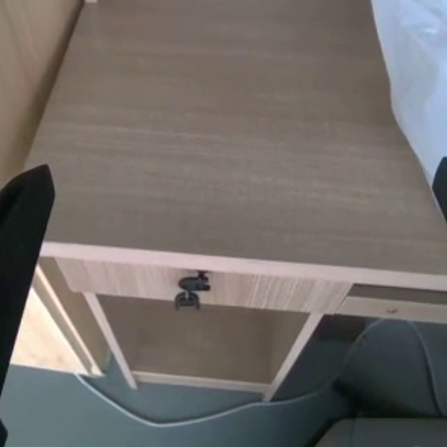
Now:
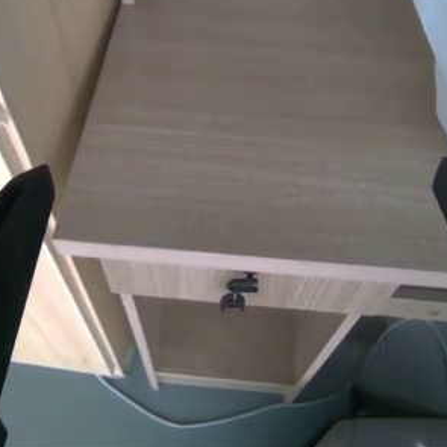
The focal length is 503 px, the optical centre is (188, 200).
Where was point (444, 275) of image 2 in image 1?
[396, 273]
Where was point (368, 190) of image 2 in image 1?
[322, 188]
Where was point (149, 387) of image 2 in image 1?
[127, 386]
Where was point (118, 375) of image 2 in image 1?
[97, 374]
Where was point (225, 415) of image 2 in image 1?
[203, 414]
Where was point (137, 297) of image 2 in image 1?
[100, 296]
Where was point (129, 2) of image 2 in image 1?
[92, 1]
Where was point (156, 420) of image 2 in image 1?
[135, 419]
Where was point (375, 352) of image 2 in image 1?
[354, 351]
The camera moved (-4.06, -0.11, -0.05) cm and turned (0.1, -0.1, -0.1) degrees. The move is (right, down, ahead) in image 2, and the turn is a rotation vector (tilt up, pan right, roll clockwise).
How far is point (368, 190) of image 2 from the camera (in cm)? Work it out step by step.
Match in image 1: (322, 188)
Lens distortion: small
Corrected for the turn = (322, 188) rotated by (-0.1, 0.1, 0.1) degrees = (323, 189)
Shift in x = 323 − 368 = -45 px
Pixels from centre = 323 − 188 = 135 px
Depth = (focal length × move right − pixels from centre × move ahead) ÷ shift = (503 × (-4.06) − 135 × (-0.05)) ÷ (-45) = (-2042.18 − (-6.75)) ÷ (-45) = -2035.43 ÷ (-45) = 45.2 cm
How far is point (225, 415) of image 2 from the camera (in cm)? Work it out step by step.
Match in image 1: (203, 414)
Lens distortion: small
Corrected for the turn = (203, 414) rotated by (-0.1, 0.1, 0.1) degrees = (204, 415)
Shift in x = 204 − 225 = -21 px
Pixels from centre = 204 − 188 = 16 px
Depth = (focal length × move right − pixels from centre × move ahead) ÷ shift = (503 × (-4.06) − 16 × (-0.05)) ÷ (-21) = (-2042.18 − (-0.8)) ÷ (-21) = -2041.38 ÷ (-21) = 97.2 cm
